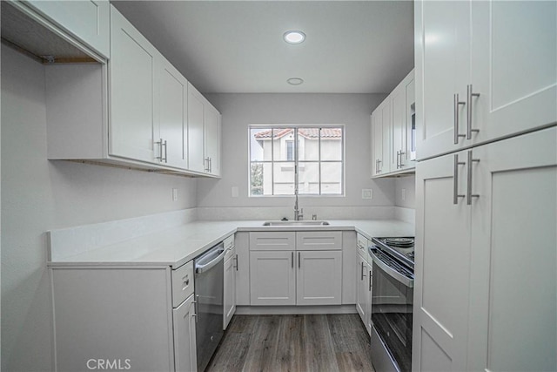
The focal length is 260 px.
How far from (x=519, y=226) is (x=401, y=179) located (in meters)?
2.57

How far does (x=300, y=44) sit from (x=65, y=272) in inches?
83.6

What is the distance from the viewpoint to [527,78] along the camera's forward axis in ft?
1.93

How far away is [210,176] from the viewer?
9.66 ft

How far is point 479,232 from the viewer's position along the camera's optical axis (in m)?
0.75

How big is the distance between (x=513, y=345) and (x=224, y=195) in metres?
2.92

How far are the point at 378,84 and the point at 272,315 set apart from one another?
269cm

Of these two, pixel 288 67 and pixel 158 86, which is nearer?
pixel 158 86

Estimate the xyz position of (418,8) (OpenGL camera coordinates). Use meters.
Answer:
(0.57, 0.73, -1.09)

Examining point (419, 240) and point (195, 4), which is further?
point (195, 4)

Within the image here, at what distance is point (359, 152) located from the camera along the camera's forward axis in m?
3.26

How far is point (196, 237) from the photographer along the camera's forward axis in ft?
6.70

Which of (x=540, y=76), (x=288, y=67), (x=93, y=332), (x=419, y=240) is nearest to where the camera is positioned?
(x=540, y=76)

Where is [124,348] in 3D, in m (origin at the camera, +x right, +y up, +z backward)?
(-0.77, -0.81, -1.32)

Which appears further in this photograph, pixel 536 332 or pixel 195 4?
pixel 195 4

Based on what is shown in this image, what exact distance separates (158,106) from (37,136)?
0.67 metres

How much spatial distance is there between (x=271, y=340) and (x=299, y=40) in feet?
7.92

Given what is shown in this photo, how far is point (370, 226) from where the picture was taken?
8.41 feet

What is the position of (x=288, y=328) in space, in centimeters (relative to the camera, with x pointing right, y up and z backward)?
(9, -129, -239)

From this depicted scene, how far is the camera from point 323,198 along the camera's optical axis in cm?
325

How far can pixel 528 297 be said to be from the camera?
60 centimetres

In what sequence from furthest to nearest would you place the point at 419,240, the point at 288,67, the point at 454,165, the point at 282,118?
1. the point at 282,118
2. the point at 288,67
3. the point at 419,240
4. the point at 454,165

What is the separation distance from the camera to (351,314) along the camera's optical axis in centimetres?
264
